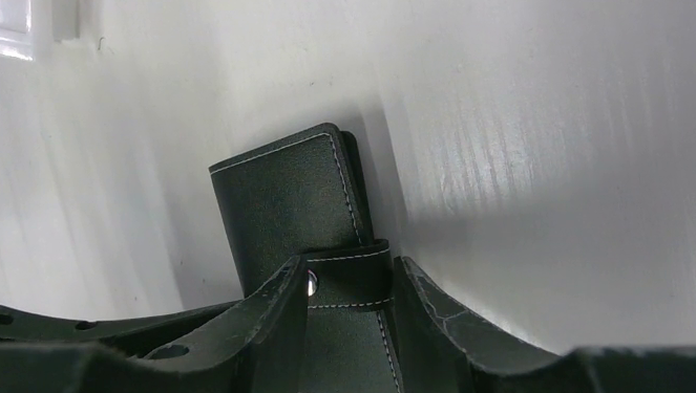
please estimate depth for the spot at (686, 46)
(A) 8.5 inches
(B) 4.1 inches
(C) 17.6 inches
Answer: B
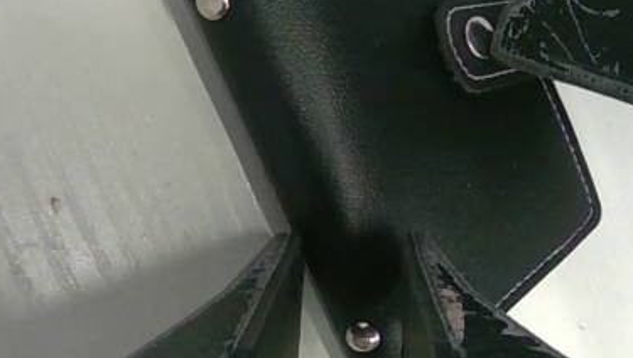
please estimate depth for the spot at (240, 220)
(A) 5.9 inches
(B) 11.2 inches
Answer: A
